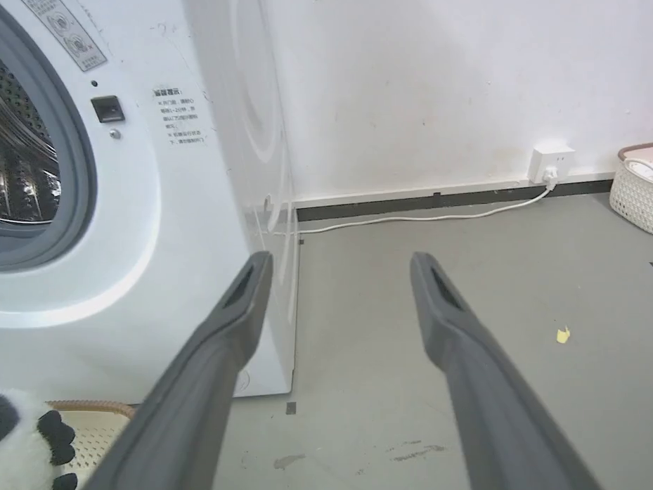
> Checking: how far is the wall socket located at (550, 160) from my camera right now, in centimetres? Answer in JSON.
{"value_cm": 86.8}
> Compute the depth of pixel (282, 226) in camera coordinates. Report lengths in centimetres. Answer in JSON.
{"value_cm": 63.5}
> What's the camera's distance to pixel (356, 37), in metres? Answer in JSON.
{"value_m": 0.724}
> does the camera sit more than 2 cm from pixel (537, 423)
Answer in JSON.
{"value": true}
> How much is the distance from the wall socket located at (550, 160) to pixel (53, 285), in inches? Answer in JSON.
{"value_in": 41.6}
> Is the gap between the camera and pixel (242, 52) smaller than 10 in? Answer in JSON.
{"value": false}
